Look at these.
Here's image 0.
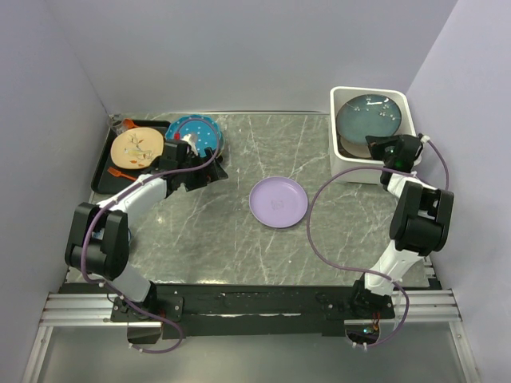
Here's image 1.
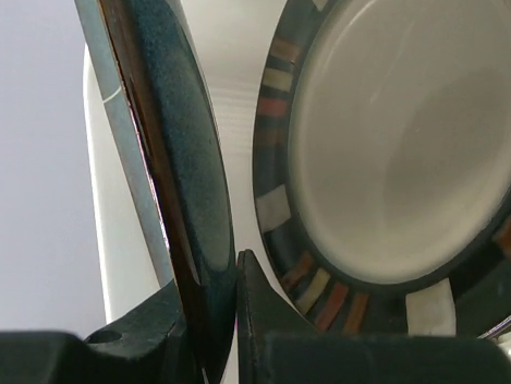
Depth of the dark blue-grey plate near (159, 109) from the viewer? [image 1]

73 millimetres

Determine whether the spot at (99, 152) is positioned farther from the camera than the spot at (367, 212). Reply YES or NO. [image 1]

YES

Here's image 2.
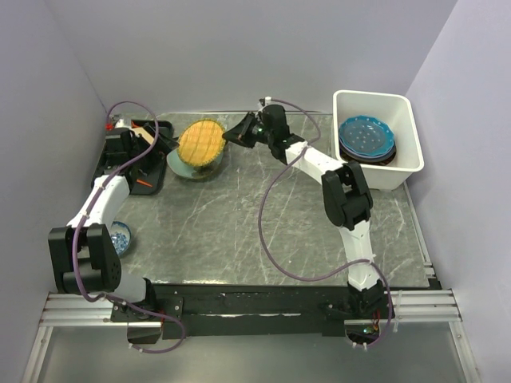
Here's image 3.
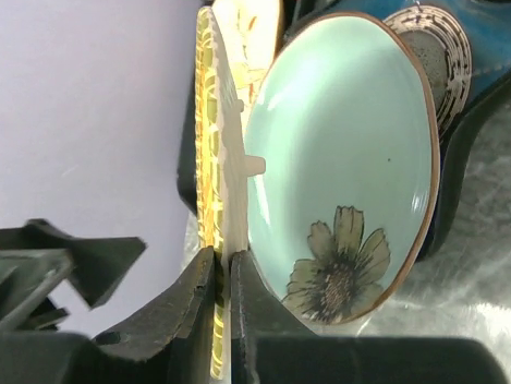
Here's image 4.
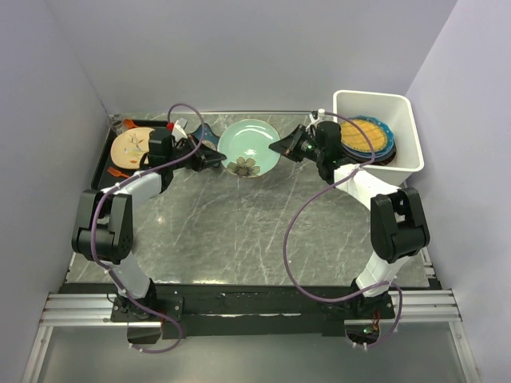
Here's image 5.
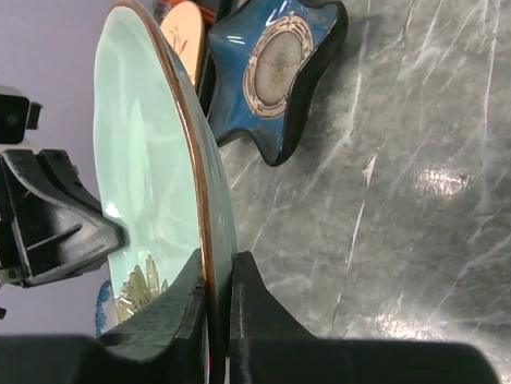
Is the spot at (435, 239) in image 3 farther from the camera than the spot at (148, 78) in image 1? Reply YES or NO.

YES

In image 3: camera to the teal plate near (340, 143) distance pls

285 millimetres

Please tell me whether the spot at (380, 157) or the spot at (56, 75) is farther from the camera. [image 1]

the spot at (56, 75)

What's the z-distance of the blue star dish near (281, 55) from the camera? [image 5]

439 millimetres

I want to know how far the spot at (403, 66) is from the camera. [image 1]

199 millimetres

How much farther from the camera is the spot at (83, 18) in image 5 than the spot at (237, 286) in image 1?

593 millimetres

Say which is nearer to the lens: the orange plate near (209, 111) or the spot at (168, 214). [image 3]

the orange plate near (209, 111)

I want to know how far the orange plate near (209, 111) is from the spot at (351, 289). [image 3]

164 millimetres

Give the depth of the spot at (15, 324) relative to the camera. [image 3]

252 millimetres

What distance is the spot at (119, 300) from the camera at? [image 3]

689 millimetres

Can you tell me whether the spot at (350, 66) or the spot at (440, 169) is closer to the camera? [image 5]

the spot at (440, 169)

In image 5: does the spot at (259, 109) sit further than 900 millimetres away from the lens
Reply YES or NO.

NO

